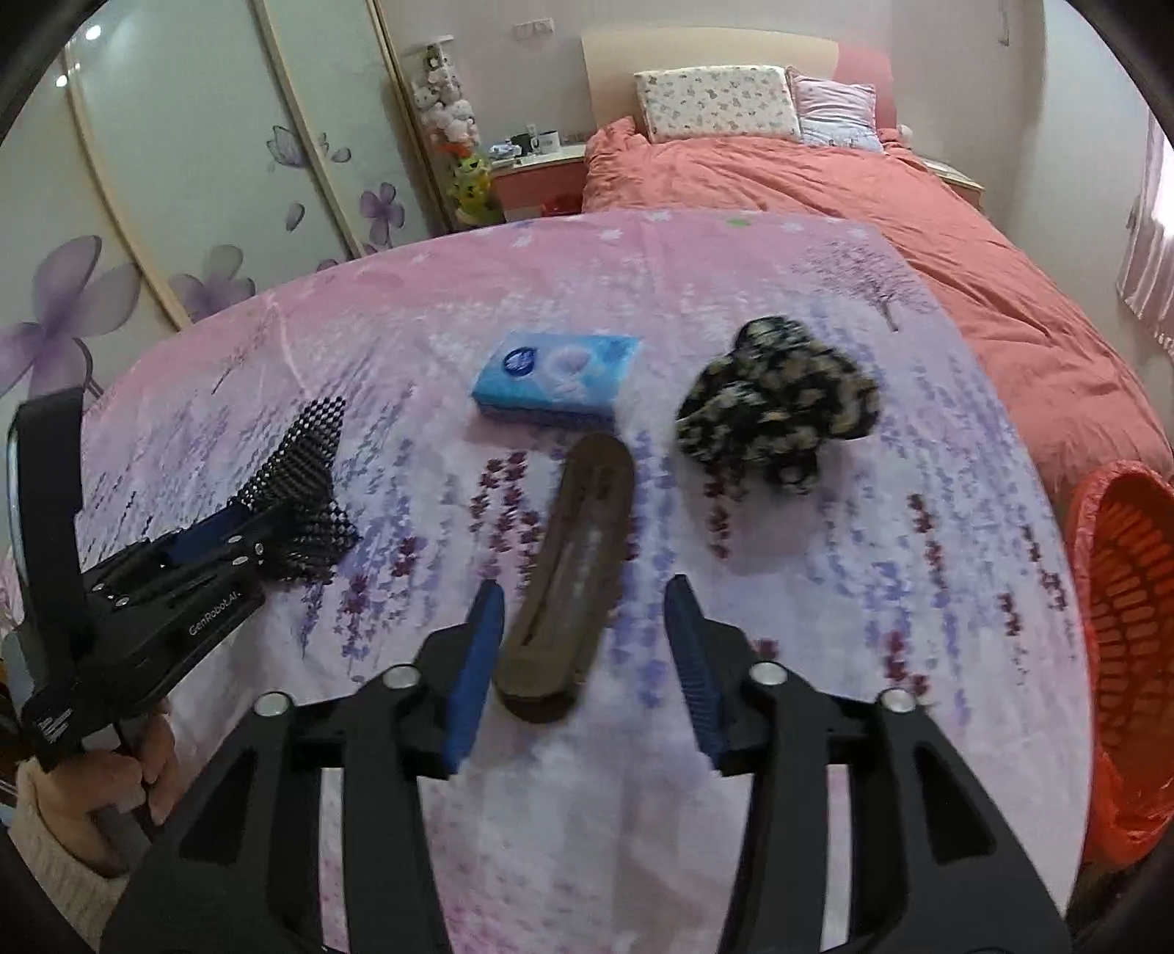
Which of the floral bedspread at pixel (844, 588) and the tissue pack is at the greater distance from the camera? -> the tissue pack
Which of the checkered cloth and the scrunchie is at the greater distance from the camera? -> the checkered cloth
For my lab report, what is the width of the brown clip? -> approximately 3.2 cm
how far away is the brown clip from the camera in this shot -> approximately 15.3 cm
